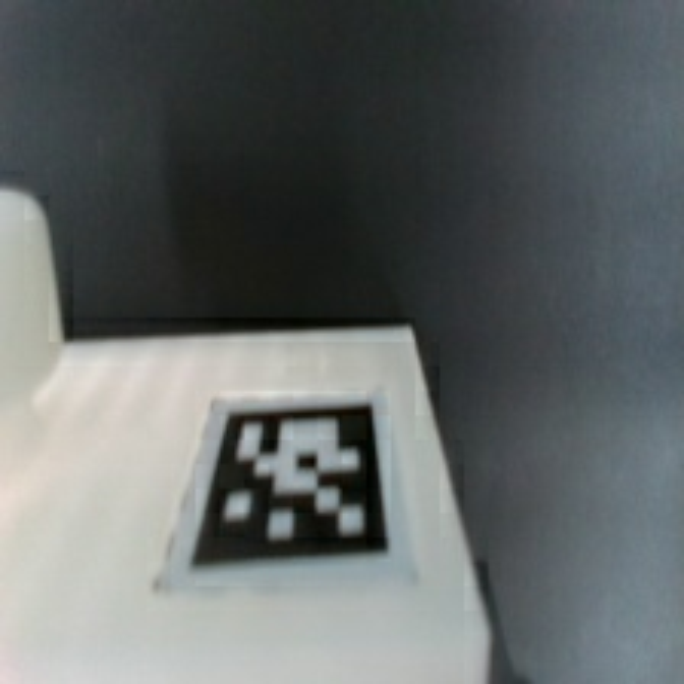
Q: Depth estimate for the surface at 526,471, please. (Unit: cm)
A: 9
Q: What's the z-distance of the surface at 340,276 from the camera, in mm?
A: 80
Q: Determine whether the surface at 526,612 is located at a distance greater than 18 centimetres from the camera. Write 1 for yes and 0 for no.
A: 0
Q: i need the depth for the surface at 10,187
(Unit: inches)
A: 3
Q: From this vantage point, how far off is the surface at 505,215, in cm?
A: 8
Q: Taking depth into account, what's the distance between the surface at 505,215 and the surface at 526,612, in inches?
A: 2
